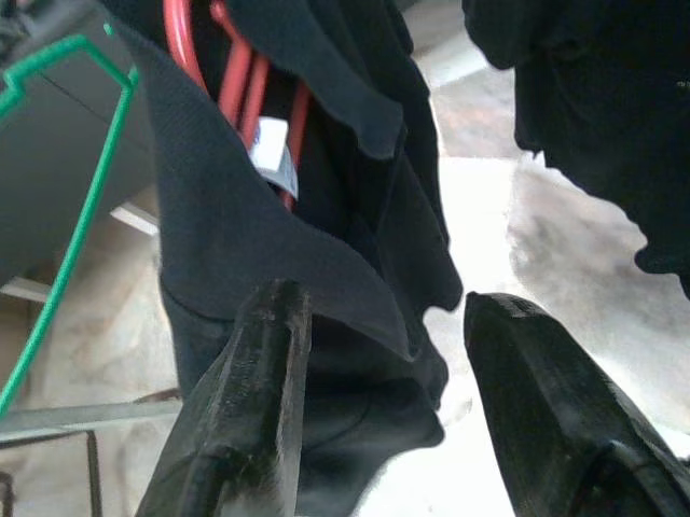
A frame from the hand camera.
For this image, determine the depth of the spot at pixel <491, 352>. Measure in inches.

about 3.4 inches

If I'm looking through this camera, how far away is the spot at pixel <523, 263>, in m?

about 0.819 meters

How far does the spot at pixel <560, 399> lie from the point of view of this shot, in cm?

about 6.2 centimeters

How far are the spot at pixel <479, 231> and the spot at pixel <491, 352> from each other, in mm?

about 827 millimeters

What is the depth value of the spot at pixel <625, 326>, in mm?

about 716 millimeters

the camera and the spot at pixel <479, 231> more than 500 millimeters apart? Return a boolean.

true

